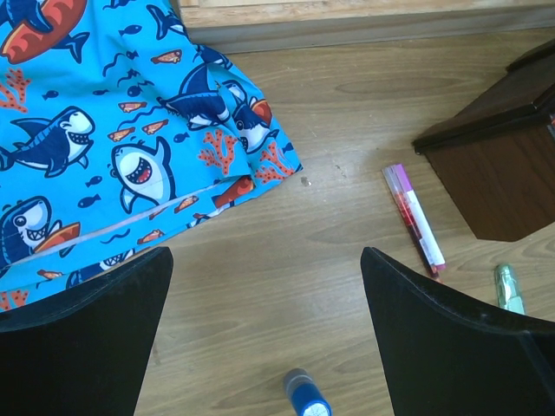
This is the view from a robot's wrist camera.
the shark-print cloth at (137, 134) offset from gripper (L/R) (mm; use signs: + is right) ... -122
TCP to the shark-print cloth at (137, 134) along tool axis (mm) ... 168
